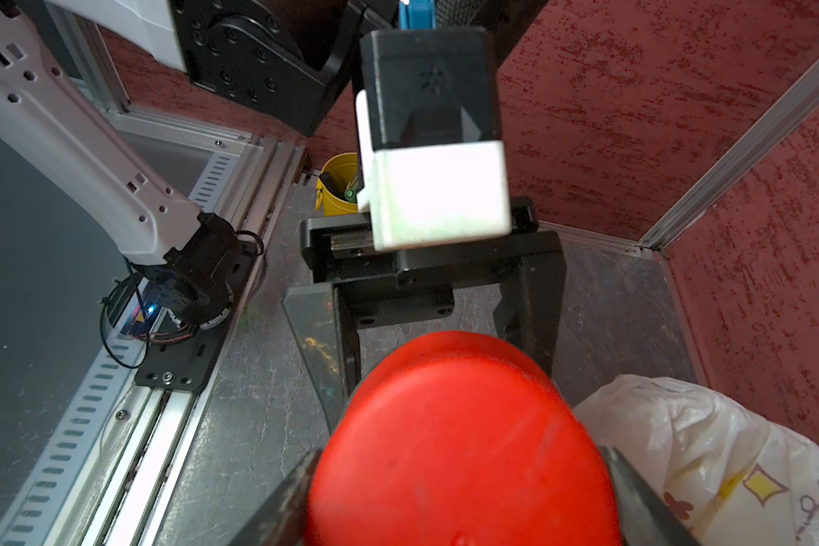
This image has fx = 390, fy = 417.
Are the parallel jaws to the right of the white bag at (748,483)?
No.
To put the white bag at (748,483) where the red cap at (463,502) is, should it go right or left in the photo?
Left.
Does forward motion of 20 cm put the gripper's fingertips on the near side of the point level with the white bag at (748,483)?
No.
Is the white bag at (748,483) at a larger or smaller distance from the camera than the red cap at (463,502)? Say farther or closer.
Farther.
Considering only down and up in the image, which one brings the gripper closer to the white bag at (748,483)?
Down.
